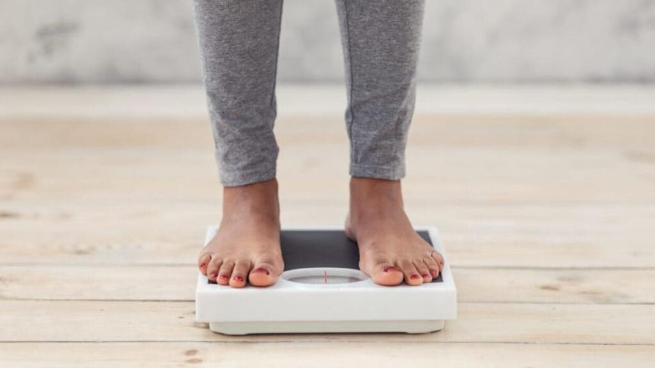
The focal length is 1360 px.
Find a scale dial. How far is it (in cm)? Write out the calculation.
Pixel: (324, 275)
Opposite edges: (282, 275), (368, 277)
Span in the image = sqrt((368 - 282)^2 + (277 - 275)^2) = 86 px
Real span: about 9.3 cm
Distance = focal length * real span / span in the image = 1360 * 9.3 / 86 = 147.1 cm
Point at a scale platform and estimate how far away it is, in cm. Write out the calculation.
Pixel: (327, 294)
Opposite edges: (196, 294), (456, 292)
Span in the image = sqrt((456 - 196)^2 + (294 - 292)^2) = 260 px
Real span: about 26.8 cm
Distance = focal length * real span / span in the image = 1360 * 26.8 / 260 = 140.2 cm
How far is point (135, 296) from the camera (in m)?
1.537
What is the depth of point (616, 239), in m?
1.753
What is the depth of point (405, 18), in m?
1.468
